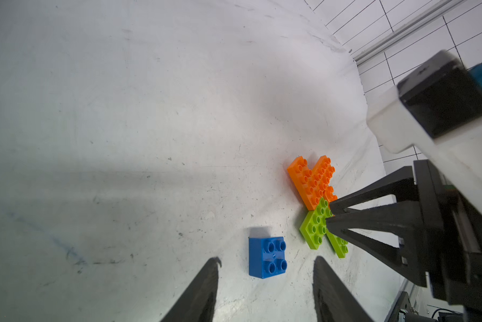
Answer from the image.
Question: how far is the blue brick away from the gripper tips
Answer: I'd put it at 8.0 centimetres.

